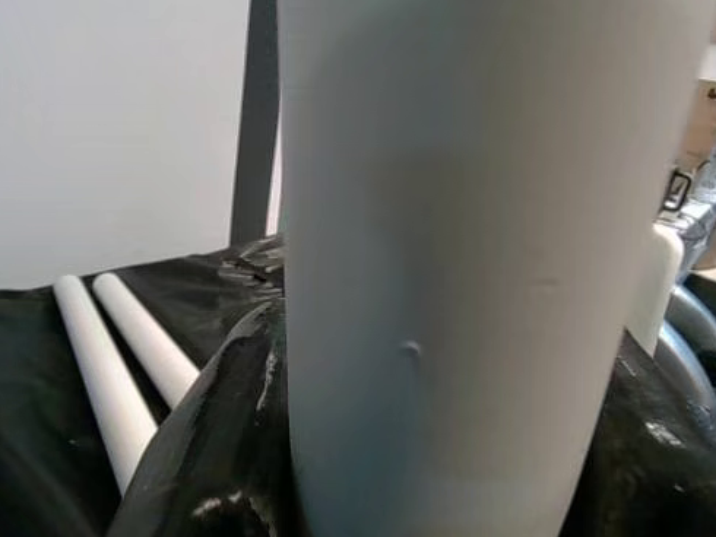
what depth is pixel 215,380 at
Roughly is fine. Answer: The camera is 7 cm from pixel 215,380.
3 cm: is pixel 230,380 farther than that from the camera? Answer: Yep
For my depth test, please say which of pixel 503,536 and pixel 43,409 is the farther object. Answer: Pixel 43,409, it's more distant.
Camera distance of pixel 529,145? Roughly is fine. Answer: The depth is 5 cm.
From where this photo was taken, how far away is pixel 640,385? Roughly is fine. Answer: About 7 cm from the camera.
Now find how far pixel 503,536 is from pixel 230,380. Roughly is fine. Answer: 3 cm or so.
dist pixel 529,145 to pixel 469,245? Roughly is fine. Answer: Roughly 1 cm in a straight line.
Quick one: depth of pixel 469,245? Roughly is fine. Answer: Approximately 6 cm.
